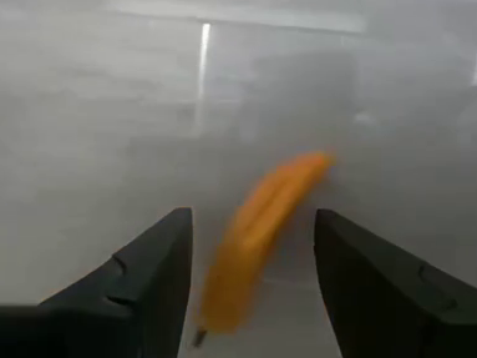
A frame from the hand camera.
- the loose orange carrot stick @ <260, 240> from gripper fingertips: 6mm
